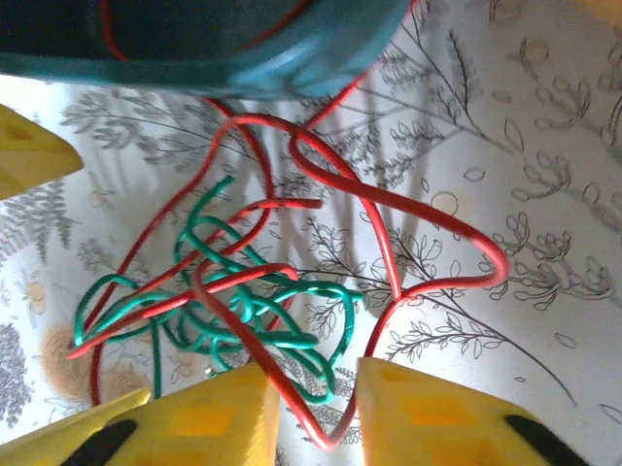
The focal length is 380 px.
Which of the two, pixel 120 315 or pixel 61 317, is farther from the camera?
pixel 61 317

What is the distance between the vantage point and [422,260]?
0.444 feet

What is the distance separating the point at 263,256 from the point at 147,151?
0.241 ft

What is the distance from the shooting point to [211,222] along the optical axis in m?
0.160

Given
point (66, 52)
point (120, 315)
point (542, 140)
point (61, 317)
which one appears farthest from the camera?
point (61, 317)

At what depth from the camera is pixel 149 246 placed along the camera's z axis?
174mm

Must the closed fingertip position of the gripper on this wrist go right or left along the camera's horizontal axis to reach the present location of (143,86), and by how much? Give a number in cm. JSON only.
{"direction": "left", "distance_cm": 4.2}

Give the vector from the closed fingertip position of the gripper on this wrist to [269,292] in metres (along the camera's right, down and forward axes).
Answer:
(-0.019, -0.011, 0.062)

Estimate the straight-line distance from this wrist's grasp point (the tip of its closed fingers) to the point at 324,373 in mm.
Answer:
52

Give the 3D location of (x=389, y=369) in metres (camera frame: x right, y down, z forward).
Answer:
(0.016, 0.029, 0.081)

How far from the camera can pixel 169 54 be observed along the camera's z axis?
15.9 cm

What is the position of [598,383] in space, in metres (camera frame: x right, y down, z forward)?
(0.091, 0.049, 0.120)

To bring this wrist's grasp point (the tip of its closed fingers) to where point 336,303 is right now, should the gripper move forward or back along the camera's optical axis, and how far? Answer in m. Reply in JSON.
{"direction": "forward", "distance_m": 0.054}

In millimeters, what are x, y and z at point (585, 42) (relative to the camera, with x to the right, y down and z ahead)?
(83, -58, 114)

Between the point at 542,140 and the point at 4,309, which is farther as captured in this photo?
the point at 4,309

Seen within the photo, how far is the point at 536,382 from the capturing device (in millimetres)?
126

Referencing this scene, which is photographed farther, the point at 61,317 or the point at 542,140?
the point at 61,317

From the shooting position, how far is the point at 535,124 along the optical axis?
120 millimetres

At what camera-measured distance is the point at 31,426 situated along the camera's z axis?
0.694 feet

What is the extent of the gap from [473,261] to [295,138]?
7.7 cm

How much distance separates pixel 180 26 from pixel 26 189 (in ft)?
0.288

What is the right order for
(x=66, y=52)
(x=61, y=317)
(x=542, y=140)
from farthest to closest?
(x=61, y=317) > (x=66, y=52) > (x=542, y=140)

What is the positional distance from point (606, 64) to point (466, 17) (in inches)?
1.74

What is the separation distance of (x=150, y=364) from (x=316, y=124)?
0.135 meters

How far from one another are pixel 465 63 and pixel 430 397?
10.7 centimetres

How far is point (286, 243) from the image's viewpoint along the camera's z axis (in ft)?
0.499

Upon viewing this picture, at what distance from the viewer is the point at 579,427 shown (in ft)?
0.403
